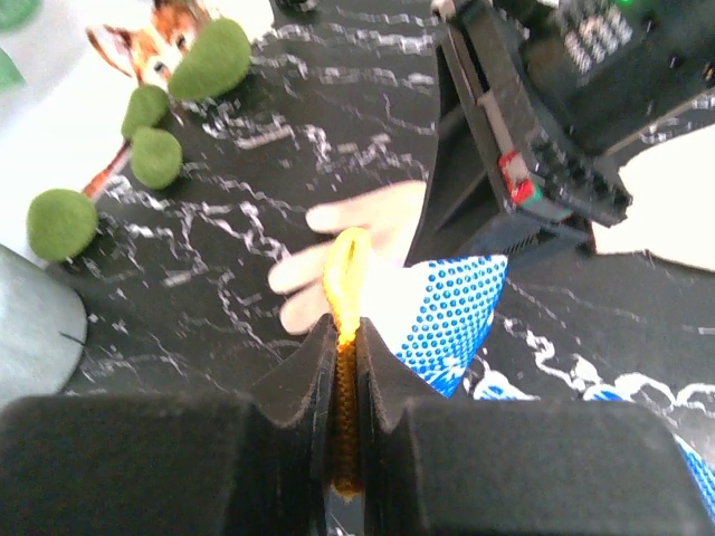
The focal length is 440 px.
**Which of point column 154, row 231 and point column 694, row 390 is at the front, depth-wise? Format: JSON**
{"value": "point column 694, row 390"}

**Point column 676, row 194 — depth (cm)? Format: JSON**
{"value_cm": 33.3}

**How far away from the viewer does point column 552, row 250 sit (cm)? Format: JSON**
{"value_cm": 19.0}

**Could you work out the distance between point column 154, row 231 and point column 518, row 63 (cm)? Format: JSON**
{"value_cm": 38.5}

